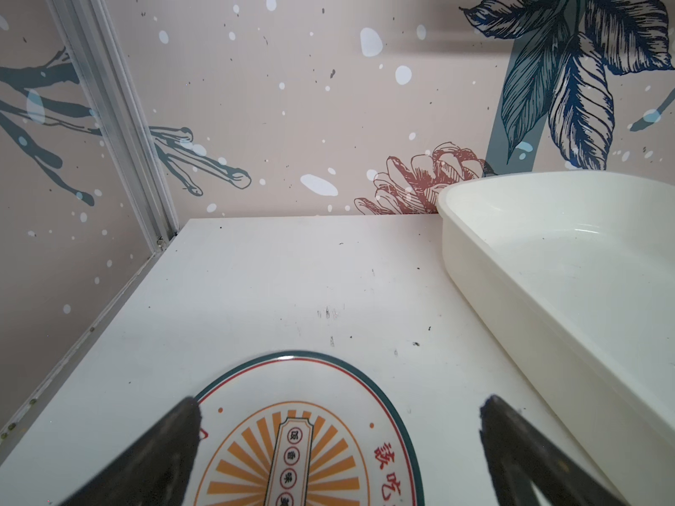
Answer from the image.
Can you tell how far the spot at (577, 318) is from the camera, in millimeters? 296 mm
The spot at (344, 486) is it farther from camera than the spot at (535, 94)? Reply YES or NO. NO
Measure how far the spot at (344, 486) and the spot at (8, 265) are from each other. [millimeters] 359 mm
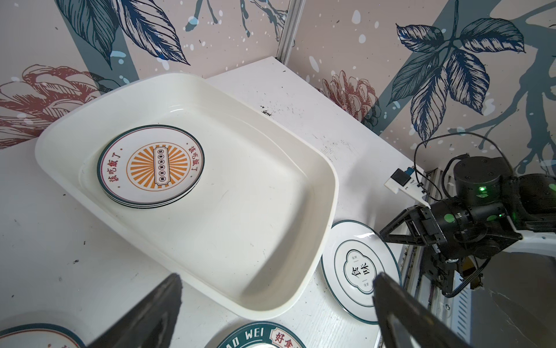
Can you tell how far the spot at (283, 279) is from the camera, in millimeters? 342 mm
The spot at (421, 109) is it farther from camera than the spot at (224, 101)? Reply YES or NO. YES
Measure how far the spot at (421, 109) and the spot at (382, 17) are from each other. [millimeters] 292 mm
